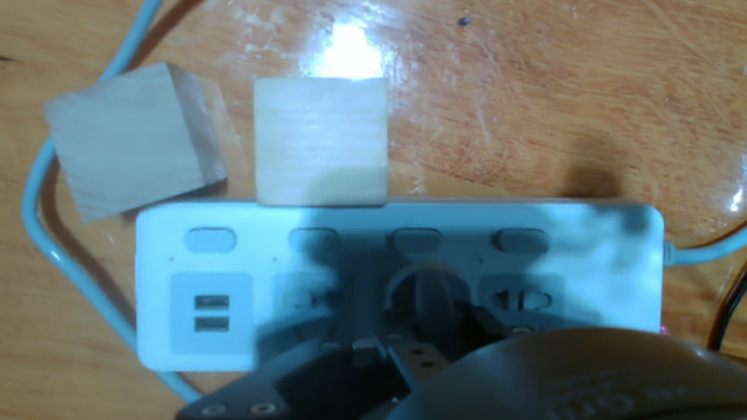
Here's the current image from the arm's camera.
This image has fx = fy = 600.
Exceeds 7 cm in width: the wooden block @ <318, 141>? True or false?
False
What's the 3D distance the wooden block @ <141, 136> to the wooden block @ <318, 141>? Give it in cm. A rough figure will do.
7
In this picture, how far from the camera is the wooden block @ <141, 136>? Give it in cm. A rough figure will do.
22
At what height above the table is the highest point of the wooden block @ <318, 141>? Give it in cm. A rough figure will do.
5
